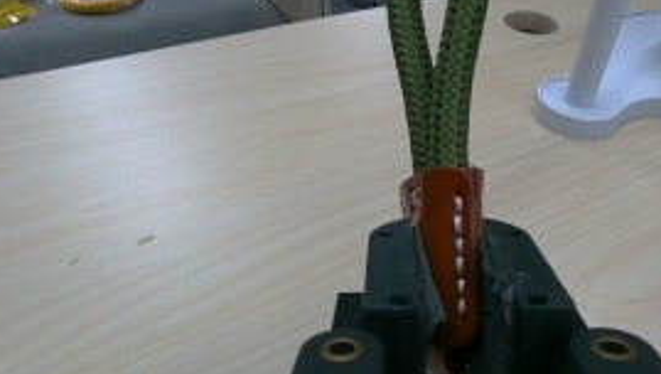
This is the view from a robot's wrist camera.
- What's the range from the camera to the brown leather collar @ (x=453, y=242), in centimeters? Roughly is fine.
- About 9 cm.
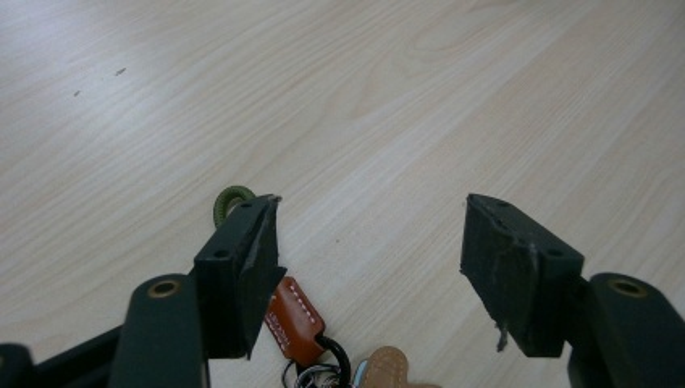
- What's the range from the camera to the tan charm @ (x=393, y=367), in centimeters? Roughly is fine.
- About 16 cm.
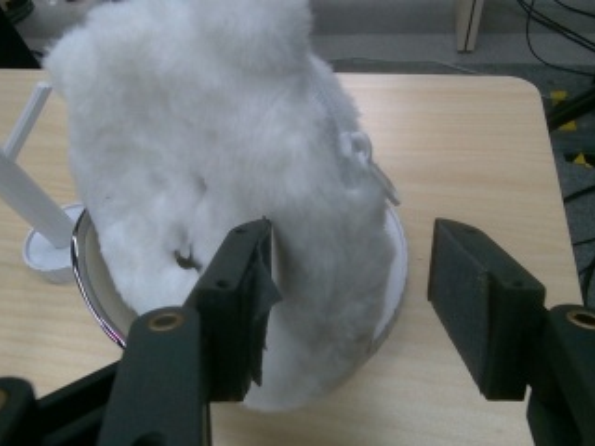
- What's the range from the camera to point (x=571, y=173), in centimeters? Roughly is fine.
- About 110 cm.
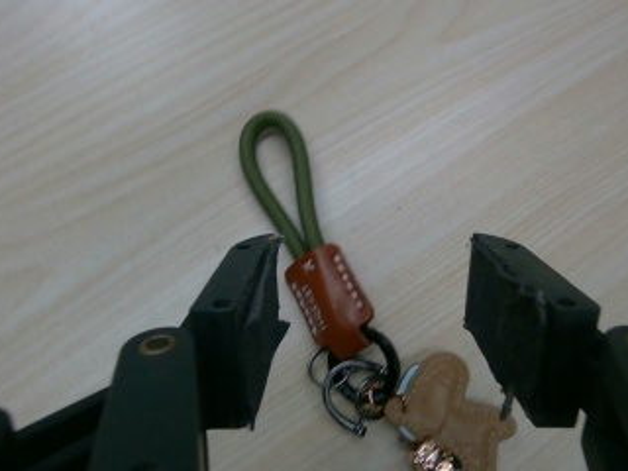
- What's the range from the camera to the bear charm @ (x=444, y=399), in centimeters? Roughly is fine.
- About 15 cm.
